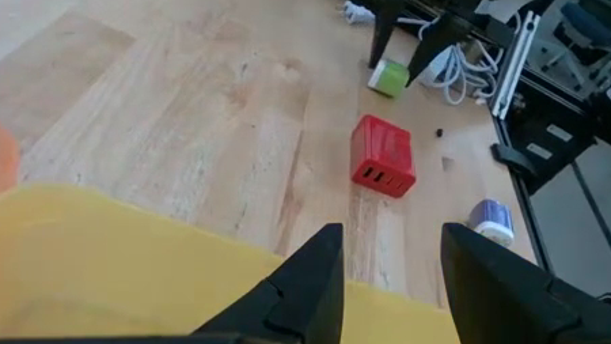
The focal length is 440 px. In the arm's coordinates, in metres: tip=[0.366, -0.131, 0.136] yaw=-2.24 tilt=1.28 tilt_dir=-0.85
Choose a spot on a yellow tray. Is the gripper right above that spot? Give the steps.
Yellow tray: pixel (64, 265)
Spot straight below the gripper: below the picture
Error right in the picture ≈ -0.078 m
Error up in the picture ≈ 0.036 m
Picture right, in the arm's axes = (cos(yaw), sin(yaw)) = (cos(-2.24), sin(-2.24)) = (-0.620, -0.784)
Picture up, in the arm's axes = (-sin(yaw), cos(yaw)) = (0.784, -0.620)
Move = error right × picture right + error up × picture up = -0.078 × (-0.620, -0.784) + 0.036 × (0.784, -0.620) = (0.077, 0.039) m
Target = tip + move = (0.366, -0.131) + (0.077, 0.039) = (0.443, -0.092) m
Distance to move = √(0.077² + 0.039²) = 0.086 m
Lined up (within 0.02 m)? 0.086 ≥ 0.02, so no
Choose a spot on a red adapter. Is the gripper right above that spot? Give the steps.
Red adapter: pixel (383, 170)
Spot straight below the gripper: below the picture
Error right in the picture ≈ 0.079 m
Error up in the picture ≈ 0.179 m
Picture right, in the arm's axes = (cos(yaw), sin(yaw)) = (cos(-2.24), sin(-2.24)) = (-0.620, -0.784)
Picture up, in the arm's axes = (-sin(yaw), cos(yaw)) = (0.784, -0.620)
Move = error right × picture right + error up × picture up = 0.079 × (-0.620, -0.784) + 0.179 × (0.784, -0.620) = (0.091, -0.173) m
Target = tip + move = (0.366, -0.131) + (0.091, -0.173) = (0.457, -0.304) m
Distance to move = √(0.091² + (-0.173)²) = 0.195 m
Lined up (within 0.02 m)? 0.195 ≥ 0.02, so no
